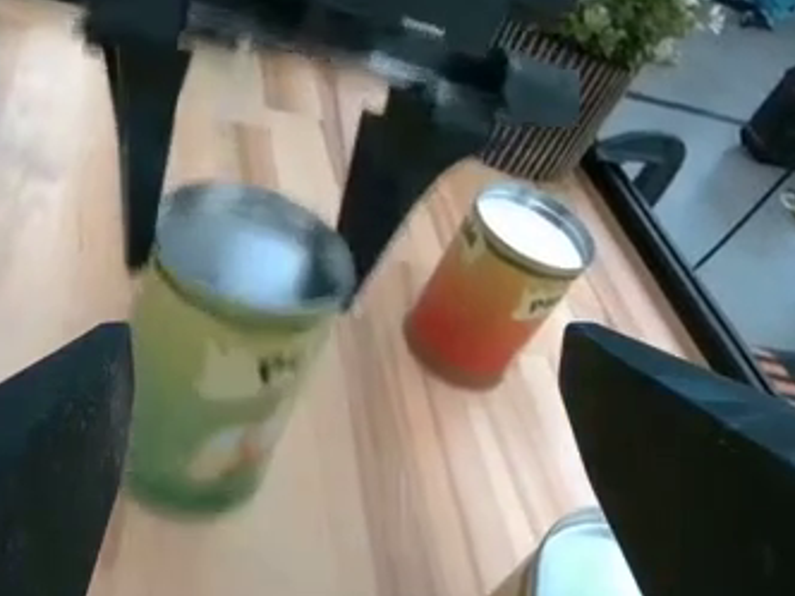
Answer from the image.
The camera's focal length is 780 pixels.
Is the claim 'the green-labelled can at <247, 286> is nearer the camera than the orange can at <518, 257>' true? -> yes
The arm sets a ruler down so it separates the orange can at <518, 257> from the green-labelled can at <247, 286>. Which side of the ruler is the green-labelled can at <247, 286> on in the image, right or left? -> left
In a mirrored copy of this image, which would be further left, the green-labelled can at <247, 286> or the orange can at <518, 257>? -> the orange can
